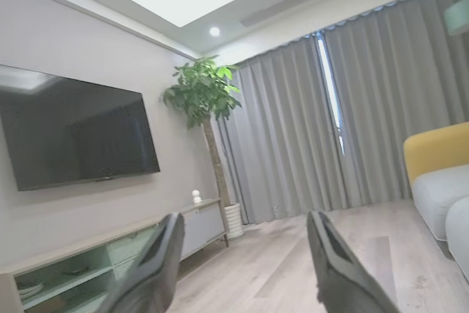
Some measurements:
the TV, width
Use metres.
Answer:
0.7
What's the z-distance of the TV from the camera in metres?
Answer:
2.1
